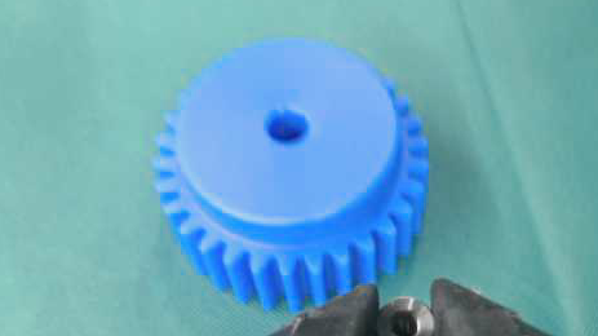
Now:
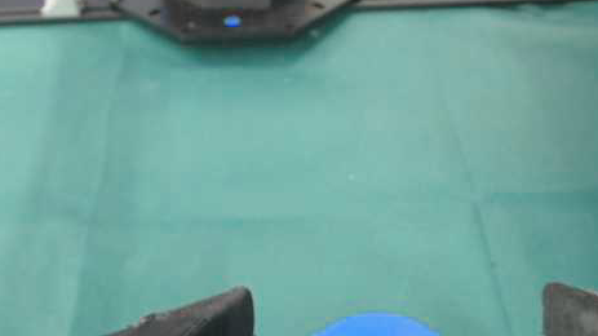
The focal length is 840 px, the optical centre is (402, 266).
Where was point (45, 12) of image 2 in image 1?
out of view
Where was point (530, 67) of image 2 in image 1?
out of view
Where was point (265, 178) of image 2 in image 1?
out of view
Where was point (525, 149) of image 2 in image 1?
out of view
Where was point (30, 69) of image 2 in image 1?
out of view
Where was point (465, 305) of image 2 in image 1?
[414, 24]
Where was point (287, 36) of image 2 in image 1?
out of view
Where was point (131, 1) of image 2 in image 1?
out of view
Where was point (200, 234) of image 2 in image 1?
out of view
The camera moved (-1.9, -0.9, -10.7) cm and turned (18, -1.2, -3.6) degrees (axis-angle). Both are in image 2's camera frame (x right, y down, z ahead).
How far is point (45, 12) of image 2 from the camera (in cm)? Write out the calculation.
Match in image 1: out of view, so can't triangulate
Estimated depth: about 64.2 cm
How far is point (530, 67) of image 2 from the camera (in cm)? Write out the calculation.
Match in image 1: out of view, so can't triangulate
Estimated depth: about 62.3 cm
